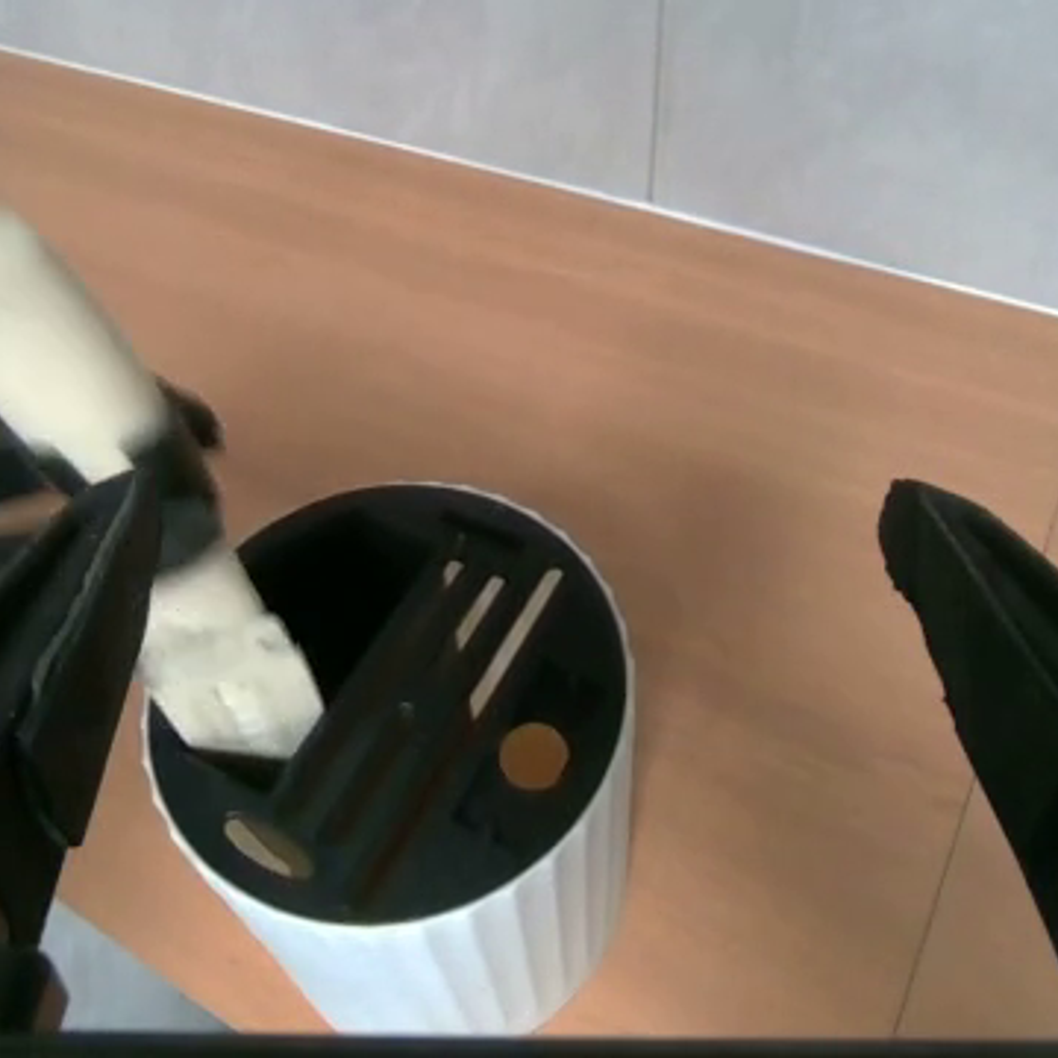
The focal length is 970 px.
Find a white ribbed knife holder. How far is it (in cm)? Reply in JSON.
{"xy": [401, 880], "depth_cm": 25.3}
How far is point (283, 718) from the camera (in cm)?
27.2
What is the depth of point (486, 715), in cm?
27.5
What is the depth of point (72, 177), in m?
0.874
